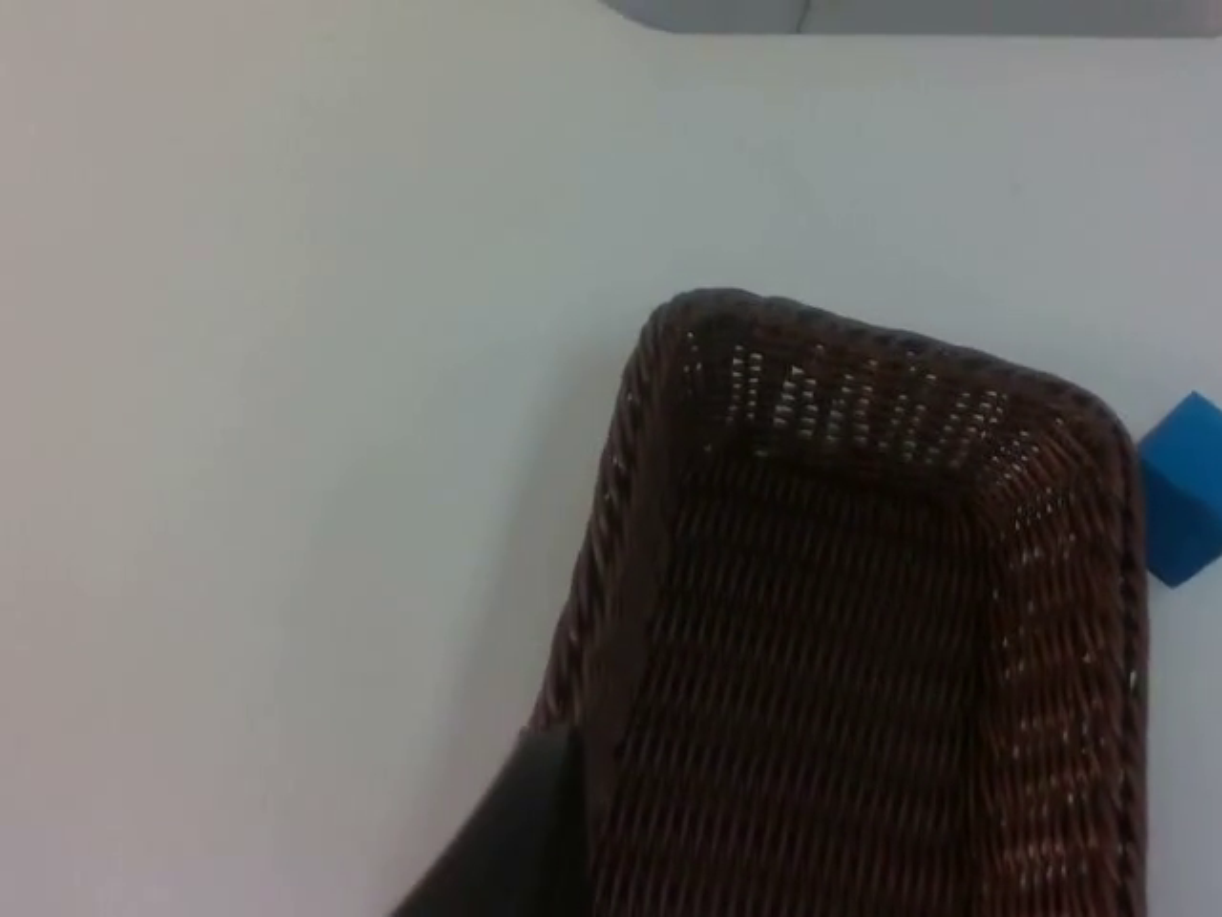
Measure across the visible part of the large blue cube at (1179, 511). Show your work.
Physical size ~ 7.5 cm
Edge pixels: (1179, 400), (1179, 583)
Apparent size = 583 - 400 = 183 px
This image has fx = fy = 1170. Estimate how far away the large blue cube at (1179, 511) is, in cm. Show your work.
Distance = focal length * physical size / apparent size = 1170 * 7.5 / 183 = 48.0 cm
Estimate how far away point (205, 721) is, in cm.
40.2
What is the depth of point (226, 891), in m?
0.377
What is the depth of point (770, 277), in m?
0.543
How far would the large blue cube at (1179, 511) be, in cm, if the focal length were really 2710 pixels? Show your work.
Distance = focal length * physical size / apparent size = 2710 * 7.5 / 183 = 111.1 cm
